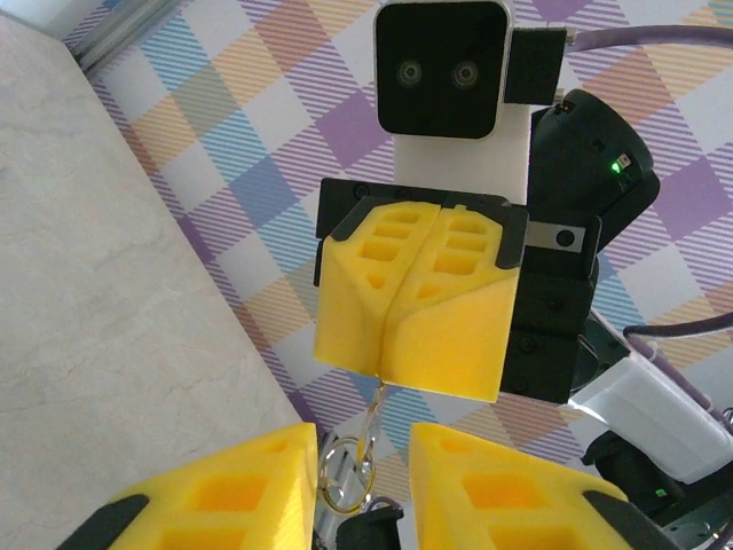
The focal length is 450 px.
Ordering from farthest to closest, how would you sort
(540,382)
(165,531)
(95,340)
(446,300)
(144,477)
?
(95,340) > (144,477) > (540,382) > (446,300) > (165,531)

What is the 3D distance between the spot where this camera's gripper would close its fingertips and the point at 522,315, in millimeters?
90

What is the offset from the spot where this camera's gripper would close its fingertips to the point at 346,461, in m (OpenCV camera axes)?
(-0.023, 0.270, 0.649)

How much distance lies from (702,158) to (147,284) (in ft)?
2.502

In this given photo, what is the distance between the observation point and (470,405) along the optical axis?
2.414 ft

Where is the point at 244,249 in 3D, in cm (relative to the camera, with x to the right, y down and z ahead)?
(-19.4, -4.6, 75.5)

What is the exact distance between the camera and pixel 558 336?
157mm

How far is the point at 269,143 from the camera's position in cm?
72.6

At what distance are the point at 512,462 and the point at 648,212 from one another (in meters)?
0.701

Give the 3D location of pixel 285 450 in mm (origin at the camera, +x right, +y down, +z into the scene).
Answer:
(-13, 30, 78)

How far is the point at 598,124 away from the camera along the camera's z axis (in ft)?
0.663

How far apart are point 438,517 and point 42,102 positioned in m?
0.683

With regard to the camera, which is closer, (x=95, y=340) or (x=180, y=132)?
(x=95, y=340)

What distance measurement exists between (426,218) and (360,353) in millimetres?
51

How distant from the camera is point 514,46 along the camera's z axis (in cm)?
13.6

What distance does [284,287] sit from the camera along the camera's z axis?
0.753m

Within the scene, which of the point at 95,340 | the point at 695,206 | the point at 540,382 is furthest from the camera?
the point at 695,206

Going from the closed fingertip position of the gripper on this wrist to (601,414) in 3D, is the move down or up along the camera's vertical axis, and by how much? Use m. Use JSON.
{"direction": "down", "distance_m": 0.059}

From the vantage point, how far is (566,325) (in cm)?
15.6

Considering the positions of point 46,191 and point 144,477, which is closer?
point 144,477

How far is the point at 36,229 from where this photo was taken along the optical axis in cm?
43.8

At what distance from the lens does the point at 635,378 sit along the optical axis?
0.954ft

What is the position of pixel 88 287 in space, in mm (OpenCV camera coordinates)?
(-279, 11, 459)

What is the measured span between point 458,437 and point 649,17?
0.747 metres

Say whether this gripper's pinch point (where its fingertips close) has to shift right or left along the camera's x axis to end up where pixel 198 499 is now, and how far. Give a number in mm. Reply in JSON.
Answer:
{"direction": "left", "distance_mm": 25}

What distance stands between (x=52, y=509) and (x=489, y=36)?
39.7 cm
